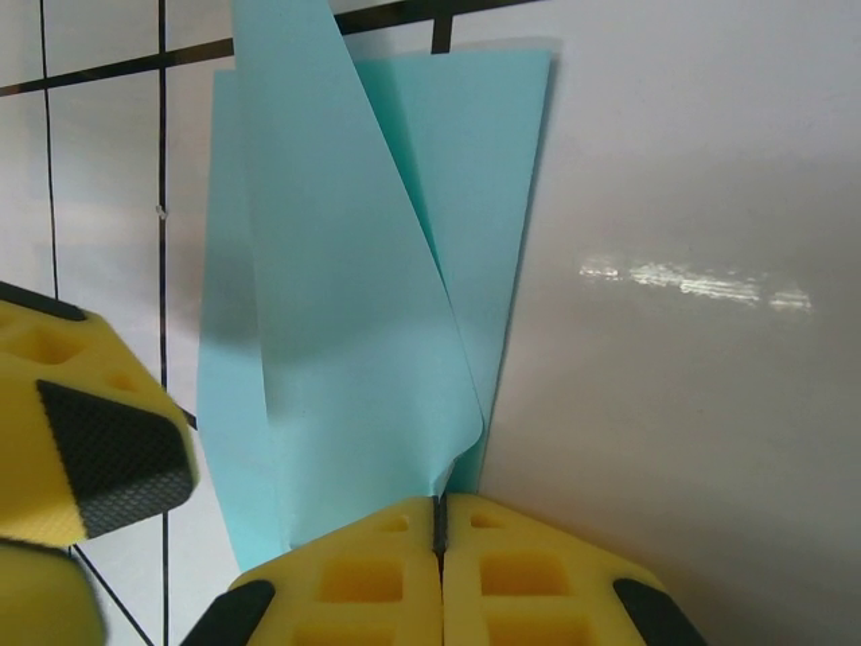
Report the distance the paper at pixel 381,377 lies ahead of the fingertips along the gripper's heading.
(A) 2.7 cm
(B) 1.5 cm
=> B
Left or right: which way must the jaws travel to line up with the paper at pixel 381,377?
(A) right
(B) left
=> B
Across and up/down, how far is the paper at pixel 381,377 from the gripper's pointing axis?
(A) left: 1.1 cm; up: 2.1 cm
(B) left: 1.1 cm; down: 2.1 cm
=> A
